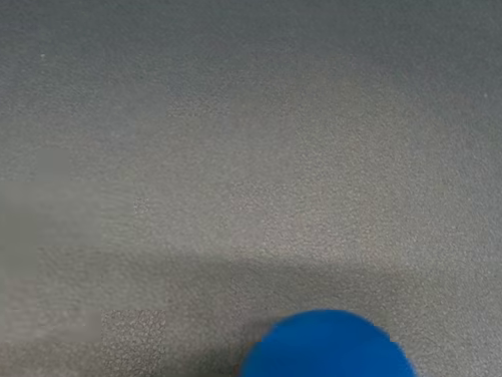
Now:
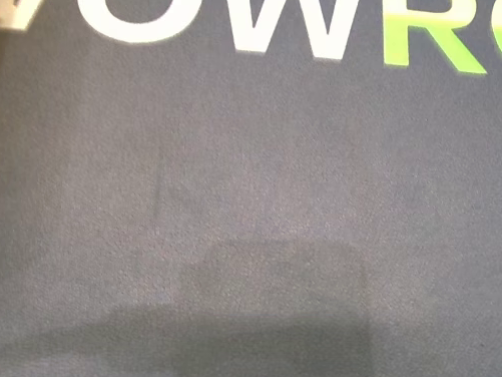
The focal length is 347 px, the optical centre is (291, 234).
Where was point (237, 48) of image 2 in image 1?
out of view
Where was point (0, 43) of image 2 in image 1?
out of view
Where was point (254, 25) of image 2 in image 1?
out of view
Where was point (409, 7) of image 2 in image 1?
out of view
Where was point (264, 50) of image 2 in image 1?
out of view
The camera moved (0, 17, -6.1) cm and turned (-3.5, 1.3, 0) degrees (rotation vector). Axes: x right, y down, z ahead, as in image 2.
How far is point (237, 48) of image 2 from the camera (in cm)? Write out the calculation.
In image 1: out of view, so can't triangulate
Estimated depth ~ 11.5 cm
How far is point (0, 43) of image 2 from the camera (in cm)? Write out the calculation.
In image 1: out of view, so can't triangulate
Estimated depth ~ 10.8 cm
